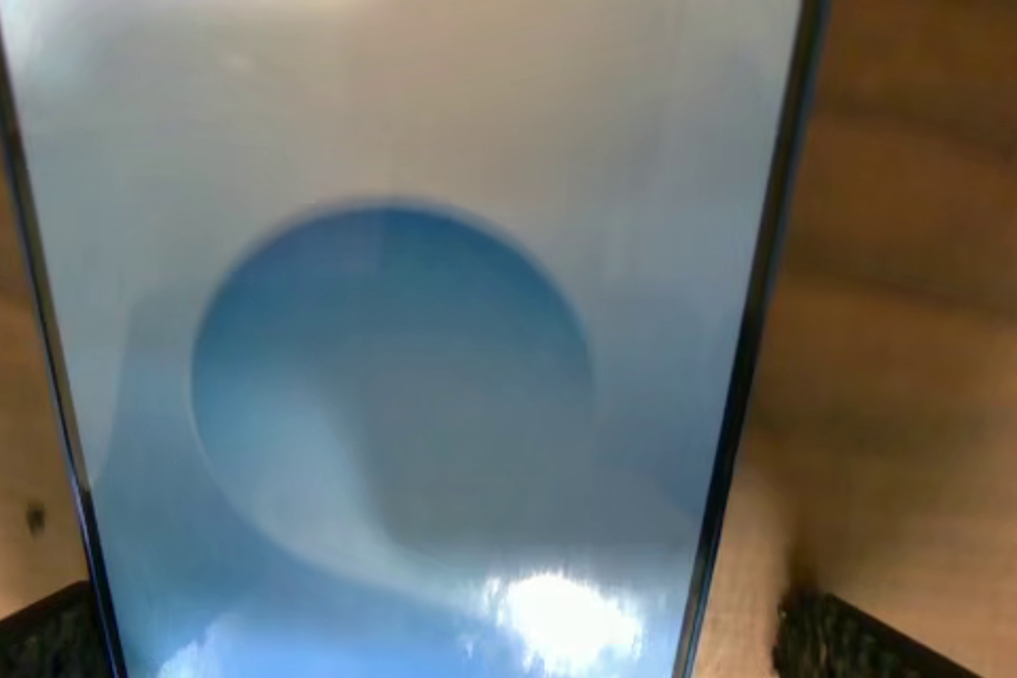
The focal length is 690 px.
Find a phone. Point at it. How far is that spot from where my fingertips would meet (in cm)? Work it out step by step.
Where the fingertips would meet: at (449, 625), depth ~ 9.5 cm
Phone: at (401, 212), depth ~ 6.8 cm
Ahead = object depth - fingertip depth = 6.8 - 9.5 = -2.7 cm
Right of the fingertips ~ -0.4 cm
Down from the fingertips ~ -5.0 cm
Distance = sqrt(ahead**2 + right**2 + down**2) = sqrt((-2.7)**2 + (-0.4)**2 + (-5.0)**2) = 5.7 cm
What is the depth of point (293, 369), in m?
0.074
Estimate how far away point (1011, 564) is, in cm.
9.1
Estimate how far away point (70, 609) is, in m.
0.084
